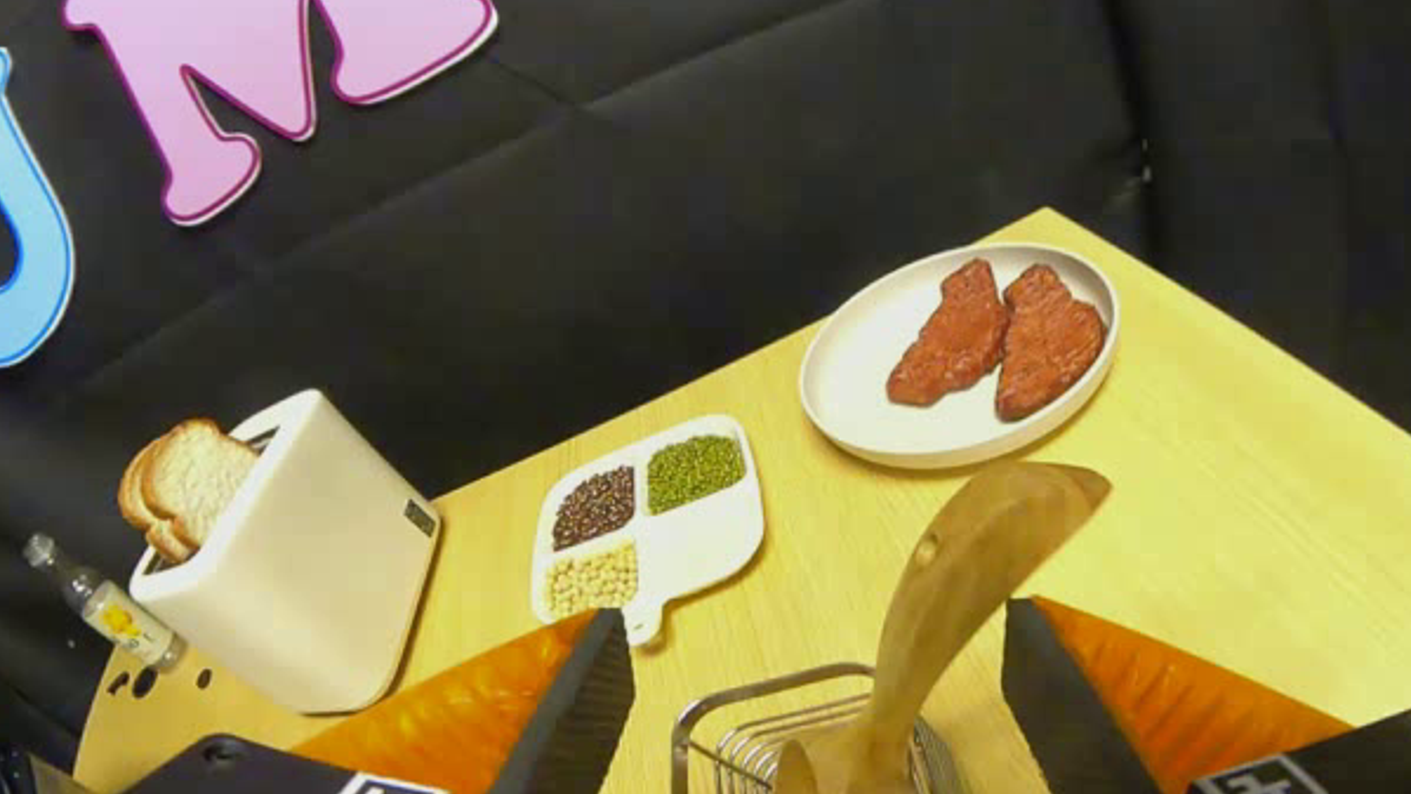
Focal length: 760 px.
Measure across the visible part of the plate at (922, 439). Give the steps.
Physical size: about 20.3 cm
Edge pixels: (807, 408), (1118, 304)
Size in the image = sqrt((1118 - 807)^2 + (408 - 304)^2) = 328 px
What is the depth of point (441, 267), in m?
0.590
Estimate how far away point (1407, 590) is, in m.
0.205
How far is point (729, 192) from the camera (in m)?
0.667
